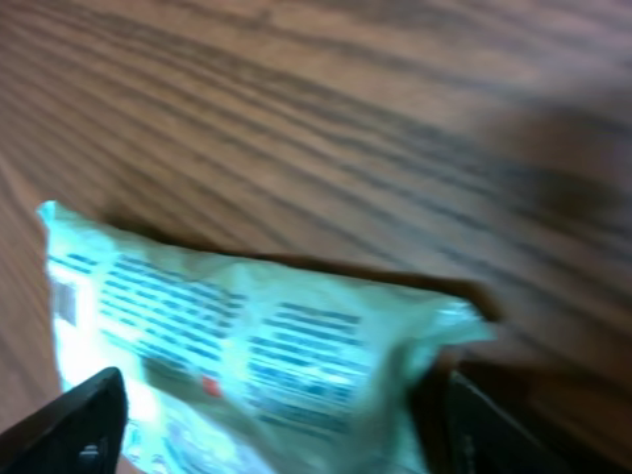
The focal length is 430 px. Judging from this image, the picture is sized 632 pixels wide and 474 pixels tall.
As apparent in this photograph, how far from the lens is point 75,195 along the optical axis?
6.18 inches

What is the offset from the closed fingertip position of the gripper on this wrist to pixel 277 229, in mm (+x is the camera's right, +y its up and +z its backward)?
(-3, 36, -24)

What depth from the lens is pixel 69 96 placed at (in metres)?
0.156

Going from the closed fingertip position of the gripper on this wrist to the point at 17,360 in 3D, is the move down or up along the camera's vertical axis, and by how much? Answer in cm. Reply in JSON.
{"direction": "down", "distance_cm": 2.1}

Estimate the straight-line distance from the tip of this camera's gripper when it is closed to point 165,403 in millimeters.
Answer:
30

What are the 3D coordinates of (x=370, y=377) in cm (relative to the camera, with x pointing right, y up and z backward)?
(1.0, -2.6, -8.1)

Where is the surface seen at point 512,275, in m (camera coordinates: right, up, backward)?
(0.041, -0.008, -0.094)

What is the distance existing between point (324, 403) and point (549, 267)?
0.053 m

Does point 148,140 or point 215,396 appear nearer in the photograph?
point 215,396

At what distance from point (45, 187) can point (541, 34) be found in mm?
175

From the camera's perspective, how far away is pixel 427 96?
0.325 ft

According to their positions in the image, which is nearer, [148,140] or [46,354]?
[148,140]

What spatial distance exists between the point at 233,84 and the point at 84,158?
2.82 inches

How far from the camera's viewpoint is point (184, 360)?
3.72 inches

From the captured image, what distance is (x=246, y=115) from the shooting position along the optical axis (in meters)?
0.121

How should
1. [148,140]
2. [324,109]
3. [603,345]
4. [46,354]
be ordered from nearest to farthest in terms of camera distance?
1. [603,345]
2. [324,109]
3. [148,140]
4. [46,354]

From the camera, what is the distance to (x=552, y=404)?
9.2 centimetres

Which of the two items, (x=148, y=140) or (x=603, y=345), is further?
(x=148, y=140)

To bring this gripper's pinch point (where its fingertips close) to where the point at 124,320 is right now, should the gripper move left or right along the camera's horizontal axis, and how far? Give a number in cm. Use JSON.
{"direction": "left", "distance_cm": 4.0}

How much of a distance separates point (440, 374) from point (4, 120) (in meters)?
0.200

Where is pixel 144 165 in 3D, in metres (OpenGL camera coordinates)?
(-0.058, 0.024, -0.140)

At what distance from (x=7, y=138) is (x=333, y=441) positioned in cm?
18.6

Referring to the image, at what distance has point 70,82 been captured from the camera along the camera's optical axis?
6.11 inches

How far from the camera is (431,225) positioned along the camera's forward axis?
10.0cm

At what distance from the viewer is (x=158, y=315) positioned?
0.099m

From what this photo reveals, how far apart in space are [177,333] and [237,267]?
0.068 feet

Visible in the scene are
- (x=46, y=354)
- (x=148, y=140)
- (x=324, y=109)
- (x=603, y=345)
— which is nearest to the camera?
(x=603, y=345)
